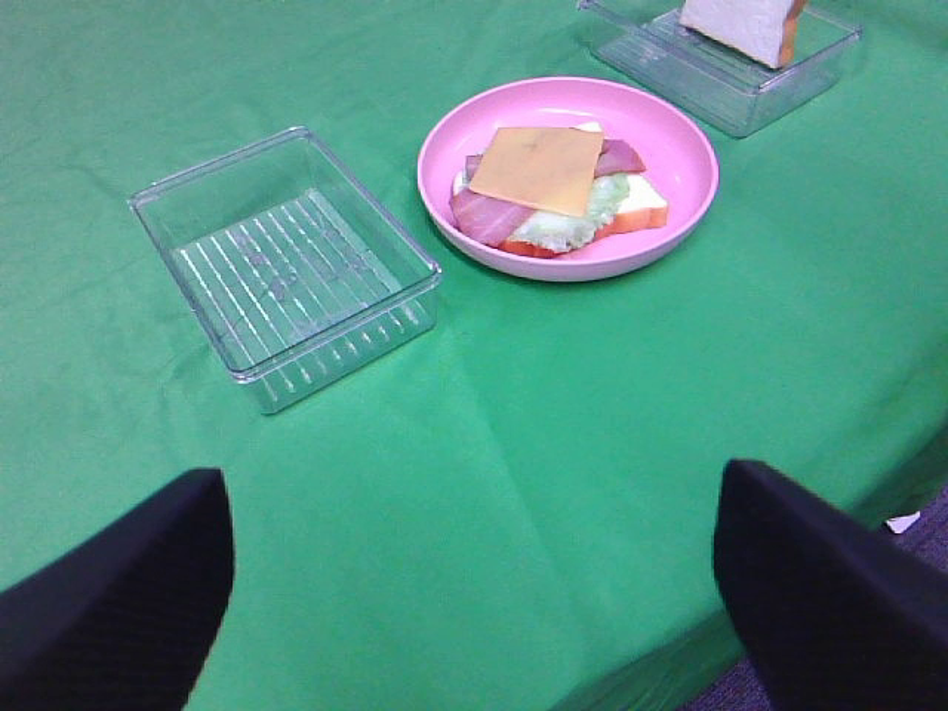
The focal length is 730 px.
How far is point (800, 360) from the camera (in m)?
0.44
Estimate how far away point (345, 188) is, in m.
0.51
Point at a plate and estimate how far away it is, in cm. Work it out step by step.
Location: (676, 151)
Endpoints: (418, 179), (717, 179)
Span in the image = 717 - 418 = 299 px
Actual span ~ 20.7 cm
Distance = focal length * actual span / span in the image = 730 * 20.7 / 299 = 50.5 cm
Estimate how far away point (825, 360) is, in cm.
43.7
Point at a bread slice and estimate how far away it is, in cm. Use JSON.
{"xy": [759, 28], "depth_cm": 62.5}
